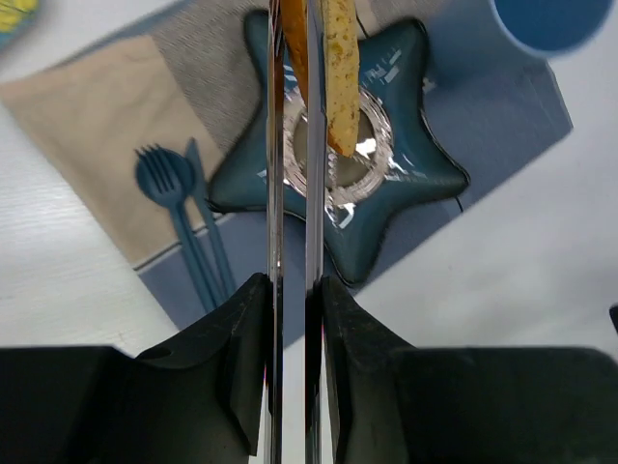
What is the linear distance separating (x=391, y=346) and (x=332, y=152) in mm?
258

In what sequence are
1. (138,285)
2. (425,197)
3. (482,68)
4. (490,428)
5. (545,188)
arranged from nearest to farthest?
(490,428), (482,68), (138,285), (425,197), (545,188)

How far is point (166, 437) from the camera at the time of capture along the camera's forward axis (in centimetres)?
4.9

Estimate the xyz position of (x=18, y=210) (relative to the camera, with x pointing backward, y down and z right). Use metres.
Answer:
(-0.271, -0.020, -0.213)

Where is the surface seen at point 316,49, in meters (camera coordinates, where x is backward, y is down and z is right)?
(-0.134, -0.067, 0.002)

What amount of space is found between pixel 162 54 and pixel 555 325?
1.523ft

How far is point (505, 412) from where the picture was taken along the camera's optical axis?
3.0cm

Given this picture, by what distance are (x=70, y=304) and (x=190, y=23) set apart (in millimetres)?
229

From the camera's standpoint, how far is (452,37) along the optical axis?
10.64 inches

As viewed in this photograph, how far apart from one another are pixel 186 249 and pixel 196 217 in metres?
0.03

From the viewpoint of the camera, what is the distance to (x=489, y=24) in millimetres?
227

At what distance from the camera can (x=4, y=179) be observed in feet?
0.88

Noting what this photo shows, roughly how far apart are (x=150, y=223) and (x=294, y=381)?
185 mm

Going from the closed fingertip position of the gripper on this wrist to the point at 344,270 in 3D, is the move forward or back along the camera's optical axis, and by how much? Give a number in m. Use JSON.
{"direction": "forward", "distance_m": 0.154}

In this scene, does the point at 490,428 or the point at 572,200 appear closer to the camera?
the point at 490,428

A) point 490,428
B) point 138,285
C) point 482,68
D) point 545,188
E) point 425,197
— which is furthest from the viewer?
point 545,188

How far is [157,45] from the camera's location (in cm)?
27.1

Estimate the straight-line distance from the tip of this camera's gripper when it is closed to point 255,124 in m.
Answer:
0.16

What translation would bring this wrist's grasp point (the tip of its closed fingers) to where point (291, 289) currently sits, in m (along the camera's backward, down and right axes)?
(-0.174, 0.028, -0.012)

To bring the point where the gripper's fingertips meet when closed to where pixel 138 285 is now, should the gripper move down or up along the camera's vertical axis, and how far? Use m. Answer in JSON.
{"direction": "down", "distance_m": 0.022}

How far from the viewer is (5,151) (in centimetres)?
26.6

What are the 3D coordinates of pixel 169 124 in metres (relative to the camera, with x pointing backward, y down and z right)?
(-0.284, -0.086, -0.108)

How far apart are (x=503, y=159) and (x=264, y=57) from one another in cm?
24.0

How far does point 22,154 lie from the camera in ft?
0.88

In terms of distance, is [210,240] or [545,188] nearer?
[210,240]

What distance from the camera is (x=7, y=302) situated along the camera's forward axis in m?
0.28
